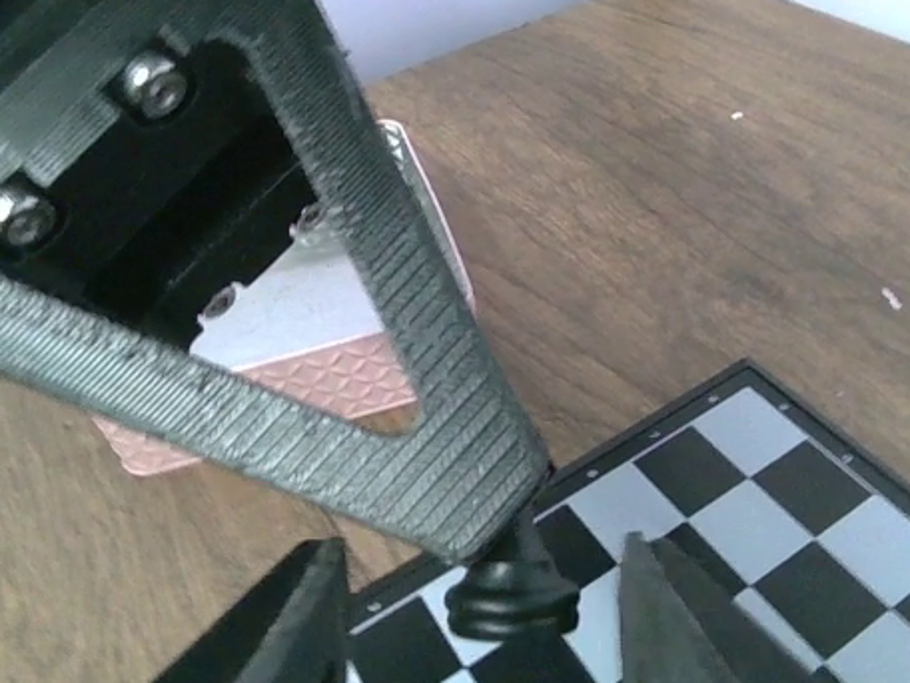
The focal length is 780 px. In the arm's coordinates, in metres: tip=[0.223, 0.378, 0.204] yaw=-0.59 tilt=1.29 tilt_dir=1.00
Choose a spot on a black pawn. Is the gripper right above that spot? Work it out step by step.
Black pawn: pixel (509, 594)
Spot straight below the gripper: (482, 586)
Gap right in the picture ≈ 0.005 m
Gap up in the picture ≈ -0.005 m
Picture right, in the arm's axes = (cos(yaw), sin(yaw)) = (cos(-0.59), sin(-0.59)) = (0.831, -0.556)
Picture up, in the arm's axes = (-sin(yaw), cos(yaw)) = (0.556, 0.831)
Move = gap right × picture right + gap up × picture up = 0.005 × (0.831, -0.556) + (-0.005) × (0.556, 0.831) = (0.001, -0.007) m
Target = tip + move = (0.223, 0.378) + (0.001, -0.007) = (0.224, 0.371) m
Length of the move = √(0.001² + (-0.007)²) = 0.007 m
Lined up (within 0.02 m)? 0.007 < 0.02, so yes
